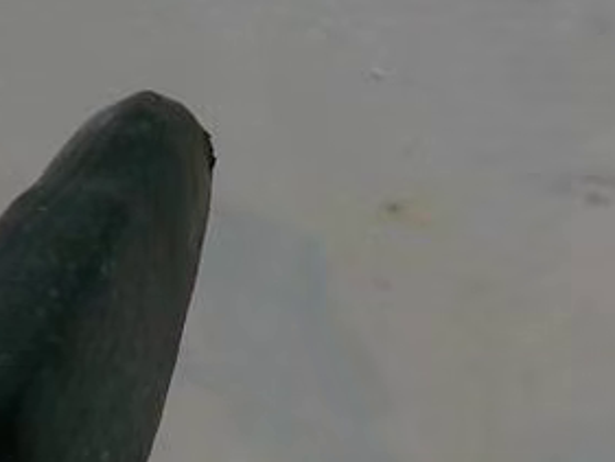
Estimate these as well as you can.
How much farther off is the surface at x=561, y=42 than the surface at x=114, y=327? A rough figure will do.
18 centimeters
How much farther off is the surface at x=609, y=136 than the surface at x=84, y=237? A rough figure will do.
20 centimeters
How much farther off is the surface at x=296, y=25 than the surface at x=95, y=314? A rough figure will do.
21 centimeters
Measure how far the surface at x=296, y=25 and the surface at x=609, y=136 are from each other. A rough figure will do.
11 centimeters
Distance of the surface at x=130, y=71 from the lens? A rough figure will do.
32 centimeters
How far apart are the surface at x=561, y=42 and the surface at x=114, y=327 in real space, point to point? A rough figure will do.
21 centimeters
